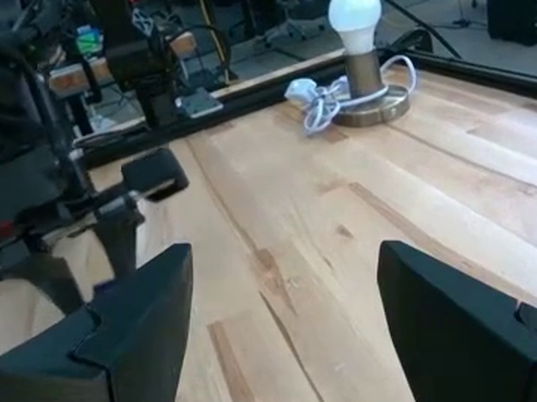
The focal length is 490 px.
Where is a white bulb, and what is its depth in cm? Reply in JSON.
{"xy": [353, 5], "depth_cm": 57.3}
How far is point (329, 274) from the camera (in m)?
0.35
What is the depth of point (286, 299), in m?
0.34
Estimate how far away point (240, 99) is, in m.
0.74
